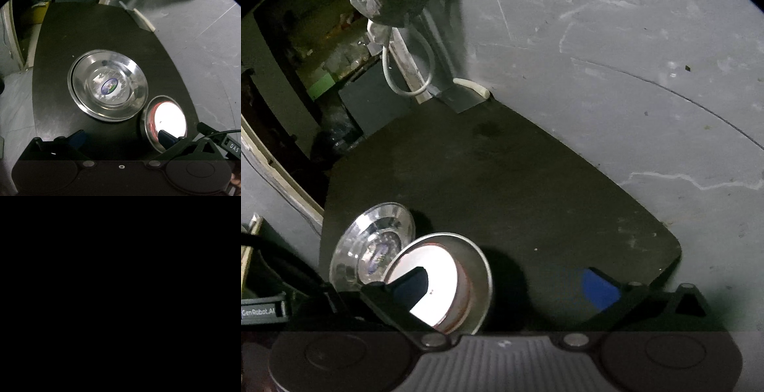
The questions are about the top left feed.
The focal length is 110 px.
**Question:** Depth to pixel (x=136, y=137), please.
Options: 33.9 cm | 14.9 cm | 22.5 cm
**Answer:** 22.5 cm

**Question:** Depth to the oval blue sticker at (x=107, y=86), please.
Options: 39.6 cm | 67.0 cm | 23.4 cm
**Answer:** 23.4 cm

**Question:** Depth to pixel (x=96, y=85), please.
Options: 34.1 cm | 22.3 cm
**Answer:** 22.3 cm

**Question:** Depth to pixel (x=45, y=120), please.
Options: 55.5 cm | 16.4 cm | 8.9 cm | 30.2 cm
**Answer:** 16.4 cm

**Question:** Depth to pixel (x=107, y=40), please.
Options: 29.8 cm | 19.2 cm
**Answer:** 29.8 cm

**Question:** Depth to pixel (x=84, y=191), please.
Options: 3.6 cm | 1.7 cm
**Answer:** 3.6 cm

